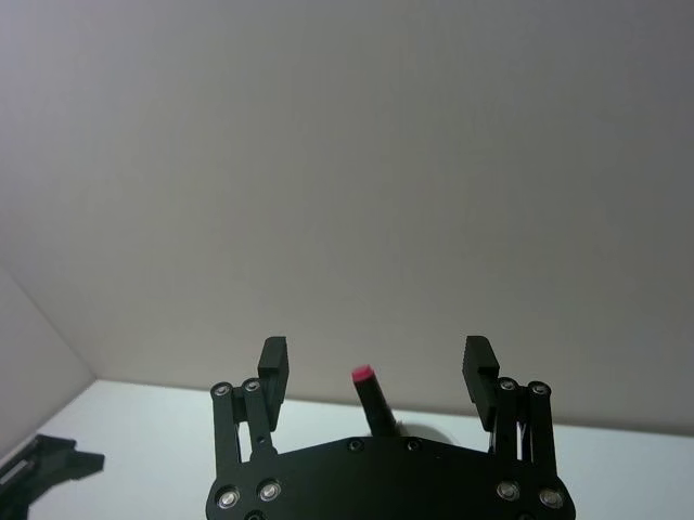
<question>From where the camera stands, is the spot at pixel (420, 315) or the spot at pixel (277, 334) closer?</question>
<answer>The spot at pixel (420, 315)</answer>
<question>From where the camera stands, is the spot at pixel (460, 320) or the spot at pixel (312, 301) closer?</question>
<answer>The spot at pixel (460, 320)</answer>
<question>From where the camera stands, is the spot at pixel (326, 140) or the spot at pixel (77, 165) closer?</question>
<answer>The spot at pixel (326, 140)</answer>
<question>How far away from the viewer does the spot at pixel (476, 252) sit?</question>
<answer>303 mm</answer>
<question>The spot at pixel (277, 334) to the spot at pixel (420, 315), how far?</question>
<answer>186 mm</answer>
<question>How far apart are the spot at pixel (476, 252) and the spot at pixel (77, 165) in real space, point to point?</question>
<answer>448 mm</answer>
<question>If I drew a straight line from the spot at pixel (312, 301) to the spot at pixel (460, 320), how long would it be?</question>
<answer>145 mm</answer>
